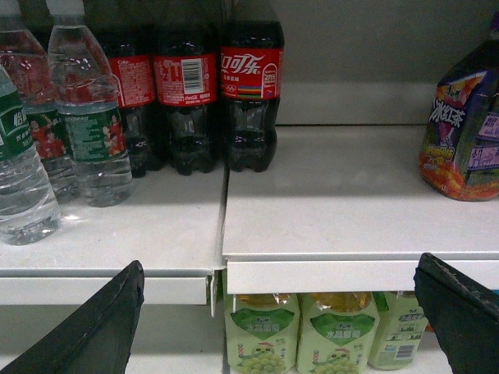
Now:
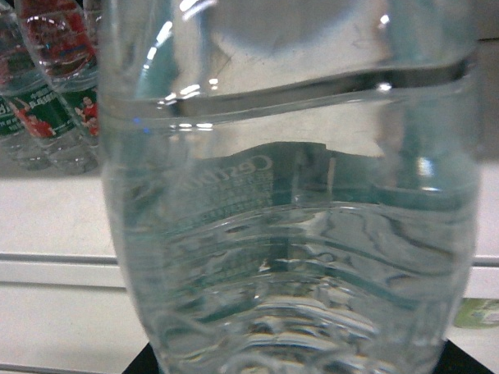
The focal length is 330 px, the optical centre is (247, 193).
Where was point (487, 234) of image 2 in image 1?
[367, 235]
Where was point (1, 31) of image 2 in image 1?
out of view
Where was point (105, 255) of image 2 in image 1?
[14, 268]
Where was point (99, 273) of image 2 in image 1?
[4, 288]
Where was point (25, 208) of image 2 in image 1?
out of view
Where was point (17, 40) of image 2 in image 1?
out of view
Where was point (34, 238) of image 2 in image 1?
out of view
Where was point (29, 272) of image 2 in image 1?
out of view
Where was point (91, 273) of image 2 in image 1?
out of view
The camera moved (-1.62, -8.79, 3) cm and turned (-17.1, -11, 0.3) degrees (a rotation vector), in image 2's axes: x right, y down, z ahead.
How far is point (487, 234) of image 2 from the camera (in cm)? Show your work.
In image 1: (367, 235)
Lens distortion: small
With the camera's turn undone = (367, 235) rotated by (17.1, 11, -0.3) degrees = (447, 134)
Parallax in y = 134 − 234 = -100 px
Pixels from centre = 134 − 193 = -59 px
Depth = (focal length × move down − pixels from centre × move ahead) / parallax = (330 × (-8.79) − (-59) × 3) / (-100) = (-2900.7 − (-177)) / (-100) = -2723.7 / (-100) = 27.2 cm
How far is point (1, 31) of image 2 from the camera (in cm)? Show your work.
In image 1: out of view, so can't triangulate
Depth by eye ≈ 28.6 cm
